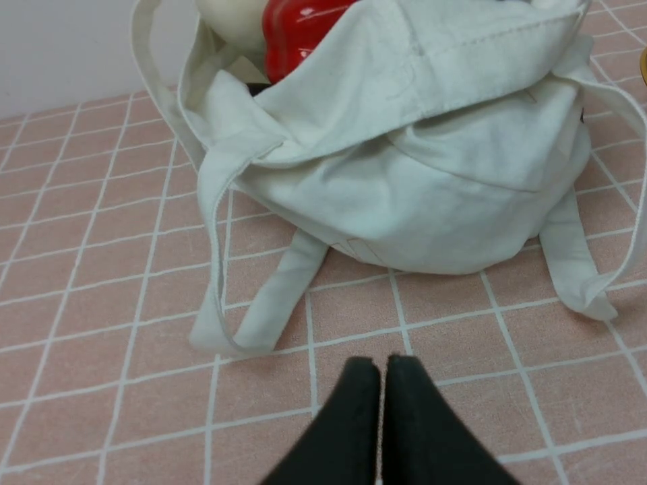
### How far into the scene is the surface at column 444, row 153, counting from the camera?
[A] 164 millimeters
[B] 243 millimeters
B

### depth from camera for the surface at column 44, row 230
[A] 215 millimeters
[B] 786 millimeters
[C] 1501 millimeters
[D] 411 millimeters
D

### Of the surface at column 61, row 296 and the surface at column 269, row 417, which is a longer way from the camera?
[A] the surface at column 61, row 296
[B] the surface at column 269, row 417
A

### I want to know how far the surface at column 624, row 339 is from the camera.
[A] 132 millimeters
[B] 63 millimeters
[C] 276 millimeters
C

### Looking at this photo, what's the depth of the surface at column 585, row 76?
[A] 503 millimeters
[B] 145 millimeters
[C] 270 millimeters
C

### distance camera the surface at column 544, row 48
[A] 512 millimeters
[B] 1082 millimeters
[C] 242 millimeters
C

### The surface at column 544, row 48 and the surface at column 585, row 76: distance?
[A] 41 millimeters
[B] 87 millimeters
A

